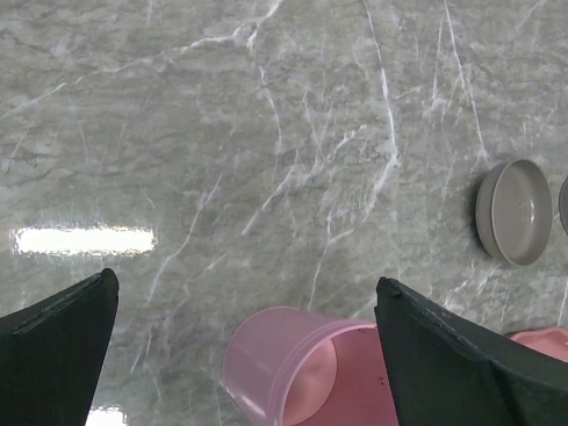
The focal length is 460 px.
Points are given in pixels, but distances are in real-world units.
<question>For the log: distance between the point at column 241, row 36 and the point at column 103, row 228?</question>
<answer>0.218 m.</answer>
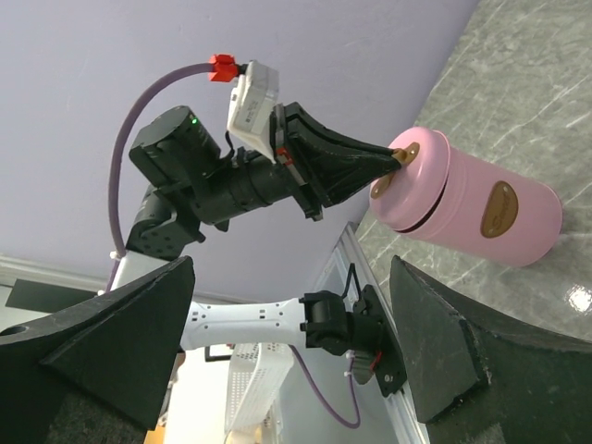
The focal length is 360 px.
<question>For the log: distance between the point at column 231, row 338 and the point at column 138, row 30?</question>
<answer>0.521 m.</answer>
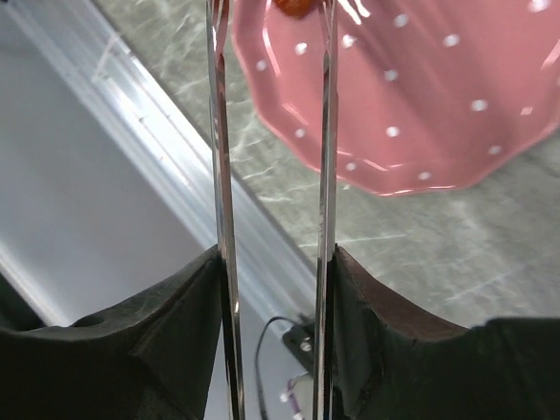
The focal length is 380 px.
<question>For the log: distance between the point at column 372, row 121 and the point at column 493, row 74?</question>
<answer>0.071 m.</answer>
